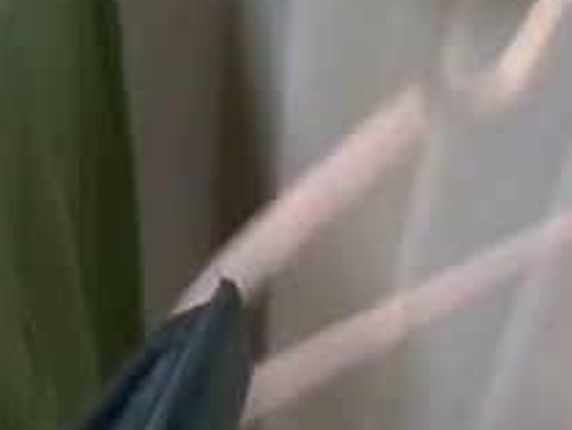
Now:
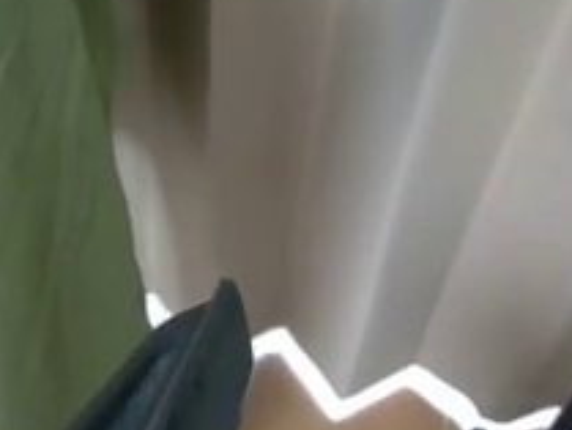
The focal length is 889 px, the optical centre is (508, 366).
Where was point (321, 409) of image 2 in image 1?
out of view
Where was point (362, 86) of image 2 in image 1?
[419, 417]
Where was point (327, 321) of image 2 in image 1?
out of view
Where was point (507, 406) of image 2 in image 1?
out of view
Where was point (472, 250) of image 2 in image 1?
out of view
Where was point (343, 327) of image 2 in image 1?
out of view
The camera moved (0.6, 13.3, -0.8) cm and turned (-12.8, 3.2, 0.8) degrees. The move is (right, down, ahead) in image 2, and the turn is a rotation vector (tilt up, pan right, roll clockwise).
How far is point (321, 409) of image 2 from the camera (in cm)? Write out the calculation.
Same point in image 1: out of view, so can't triangulate
Depth: about 112.8 cm
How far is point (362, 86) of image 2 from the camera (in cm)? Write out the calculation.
Same point in image 1: (419, 417)
Lens distortion: small
Corrected for the turn = (419, 417) rotated by (12.8, -3.2, -0.8) degrees = (366, 218)
Shift in y = 218 - 86 = 132 px
Pixels from centre = 218 - 366 = -148 px
Depth = (focal length * move down - pixels from centre * move ahead) / shift = (889 * 13.3 - (-148) * (-0.8)) / 132 = (11823.7 - 118.4) / 132 = 11705.3 / 132 = 88.7 cm
